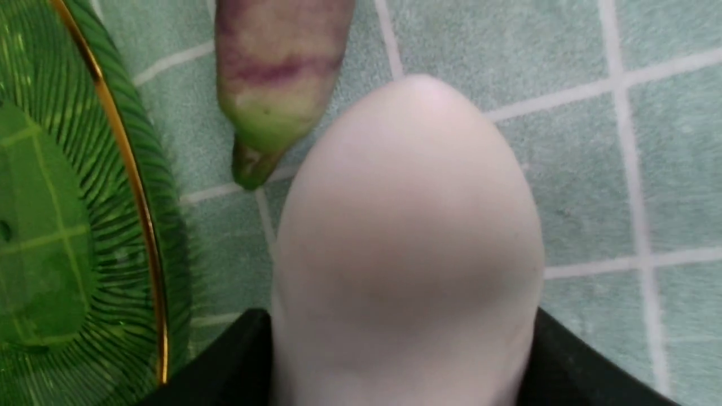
The point at (571,363) sits 0.086 metres from the camera.
Of the two, the point at (581,226) and the point at (351,269), the farther is the point at (581,226).
In this image, the depth of the point at (454,254) is roughly 0.091 metres.
The point at (130,374) appears at a camera distance of 0.183 metres.
Looking at the point at (221,122) and the point at (688,106), the one further back is the point at (221,122).
In the real scene, the point at (130,374) and the point at (351,269) are separated by 0.132 metres, point to point.
